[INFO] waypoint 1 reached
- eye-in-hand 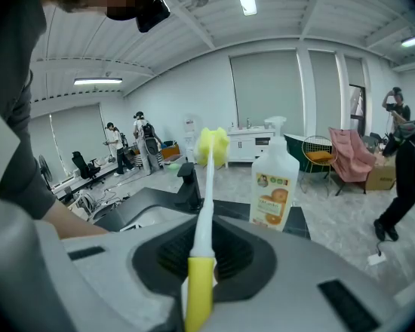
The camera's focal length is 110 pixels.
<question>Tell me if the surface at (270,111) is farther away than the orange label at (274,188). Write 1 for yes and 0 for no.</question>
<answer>1</answer>
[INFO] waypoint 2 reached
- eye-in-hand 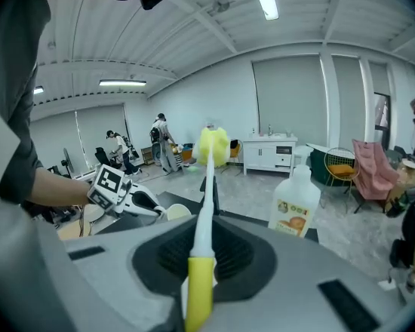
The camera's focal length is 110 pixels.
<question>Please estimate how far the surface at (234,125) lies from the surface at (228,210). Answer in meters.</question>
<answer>2.04 meters</answer>
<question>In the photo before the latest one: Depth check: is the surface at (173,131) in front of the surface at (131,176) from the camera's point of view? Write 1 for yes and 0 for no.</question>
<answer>0</answer>
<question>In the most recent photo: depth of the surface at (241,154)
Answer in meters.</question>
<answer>2.80 meters</answer>
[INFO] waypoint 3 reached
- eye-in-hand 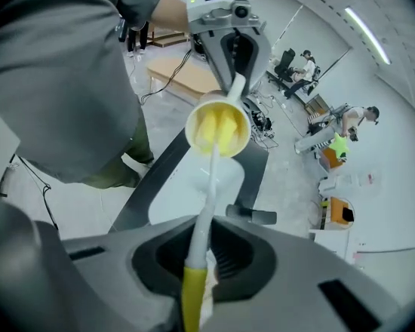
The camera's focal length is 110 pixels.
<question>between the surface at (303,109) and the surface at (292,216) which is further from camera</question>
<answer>The surface at (303,109)</answer>
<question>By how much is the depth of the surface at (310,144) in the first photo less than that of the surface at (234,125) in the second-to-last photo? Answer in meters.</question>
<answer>1.27 meters</answer>
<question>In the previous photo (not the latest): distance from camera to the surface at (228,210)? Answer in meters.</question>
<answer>1.55 meters</answer>
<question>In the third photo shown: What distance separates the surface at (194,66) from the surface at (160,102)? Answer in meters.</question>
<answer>0.69 meters</answer>
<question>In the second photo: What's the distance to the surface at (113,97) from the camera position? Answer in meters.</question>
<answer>2.92 meters</answer>
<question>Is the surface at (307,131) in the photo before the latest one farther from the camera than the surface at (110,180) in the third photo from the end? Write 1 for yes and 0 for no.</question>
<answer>0</answer>
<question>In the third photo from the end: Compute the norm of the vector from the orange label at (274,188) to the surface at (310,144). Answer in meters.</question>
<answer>1.97 meters</answer>
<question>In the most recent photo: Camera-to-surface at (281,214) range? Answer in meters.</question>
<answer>1.43 meters</answer>
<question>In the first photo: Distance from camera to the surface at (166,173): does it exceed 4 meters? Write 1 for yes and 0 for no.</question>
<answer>0</answer>
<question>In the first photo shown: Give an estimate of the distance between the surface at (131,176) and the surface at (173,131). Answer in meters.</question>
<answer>1.78 meters</answer>
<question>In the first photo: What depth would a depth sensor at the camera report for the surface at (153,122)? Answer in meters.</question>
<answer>3.43 meters</answer>
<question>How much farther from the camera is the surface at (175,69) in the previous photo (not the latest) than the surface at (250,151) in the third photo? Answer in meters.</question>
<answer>1.90 meters</answer>
